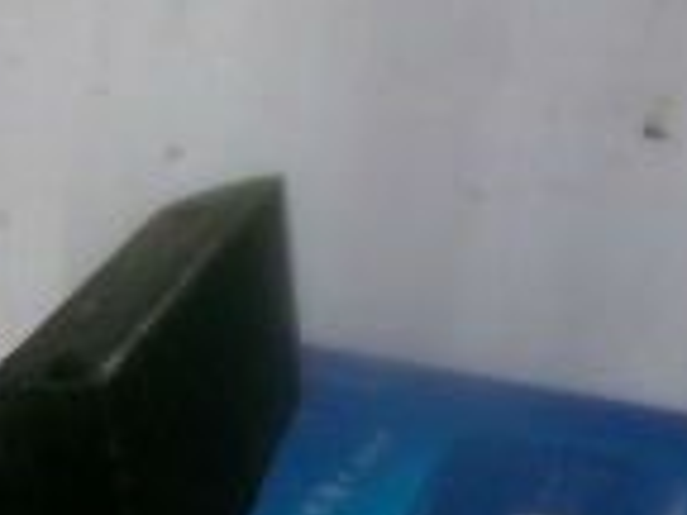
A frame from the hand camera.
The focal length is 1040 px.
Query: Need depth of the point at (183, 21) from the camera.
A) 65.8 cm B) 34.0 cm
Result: B
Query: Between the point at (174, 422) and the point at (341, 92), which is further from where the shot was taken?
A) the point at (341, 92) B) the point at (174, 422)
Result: A
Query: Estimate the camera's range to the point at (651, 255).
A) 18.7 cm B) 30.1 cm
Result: B
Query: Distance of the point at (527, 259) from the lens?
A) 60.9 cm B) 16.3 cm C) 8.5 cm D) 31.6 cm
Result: D
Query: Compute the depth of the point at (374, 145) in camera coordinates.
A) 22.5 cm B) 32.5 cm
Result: B
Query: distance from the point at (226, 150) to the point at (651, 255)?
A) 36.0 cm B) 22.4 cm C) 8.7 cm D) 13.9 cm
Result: D
